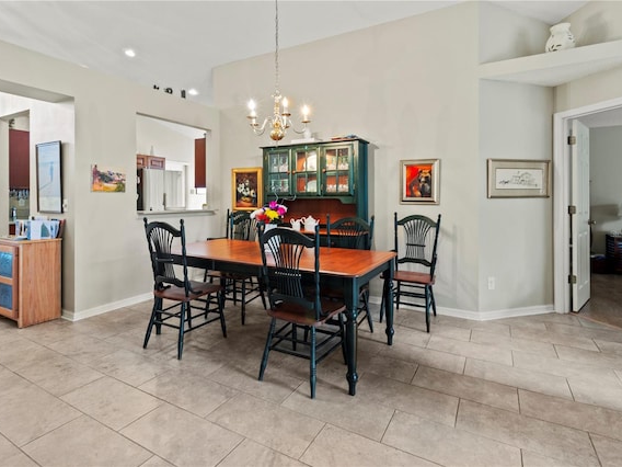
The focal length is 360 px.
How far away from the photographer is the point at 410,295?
12.2 feet

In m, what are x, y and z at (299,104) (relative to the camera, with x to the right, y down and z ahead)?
(-0.16, -1.74, 4.87)

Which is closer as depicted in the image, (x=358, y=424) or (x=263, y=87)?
(x=358, y=424)

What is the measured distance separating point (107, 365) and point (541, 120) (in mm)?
4844

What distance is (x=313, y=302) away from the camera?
240 cm

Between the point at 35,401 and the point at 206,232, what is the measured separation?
330 centimetres

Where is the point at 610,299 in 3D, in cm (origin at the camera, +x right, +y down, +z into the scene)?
(375, 83, 466)

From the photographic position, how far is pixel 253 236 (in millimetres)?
4412

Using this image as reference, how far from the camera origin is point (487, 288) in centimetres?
397

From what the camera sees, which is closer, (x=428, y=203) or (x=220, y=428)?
(x=220, y=428)

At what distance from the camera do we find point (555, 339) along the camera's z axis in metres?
3.34

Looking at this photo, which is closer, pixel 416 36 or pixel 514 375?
pixel 514 375

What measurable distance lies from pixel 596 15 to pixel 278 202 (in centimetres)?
387

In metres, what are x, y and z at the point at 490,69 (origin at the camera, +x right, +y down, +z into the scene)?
(1.82, -1.67, 3.74)

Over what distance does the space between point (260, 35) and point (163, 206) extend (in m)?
3.52

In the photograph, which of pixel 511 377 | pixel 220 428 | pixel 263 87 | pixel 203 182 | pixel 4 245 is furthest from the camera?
pixel 203 182

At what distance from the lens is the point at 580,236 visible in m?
4.22

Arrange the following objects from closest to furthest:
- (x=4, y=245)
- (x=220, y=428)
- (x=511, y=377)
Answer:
1. (x=220, y=428)
2. (x=511, y=377)
3. (x=4, y=245)

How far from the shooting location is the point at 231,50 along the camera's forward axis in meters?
4.98

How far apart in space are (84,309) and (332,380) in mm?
2881

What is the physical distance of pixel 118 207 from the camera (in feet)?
13.3

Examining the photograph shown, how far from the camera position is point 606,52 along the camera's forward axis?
3.22 meters

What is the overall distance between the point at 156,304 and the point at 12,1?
3431 millimetres
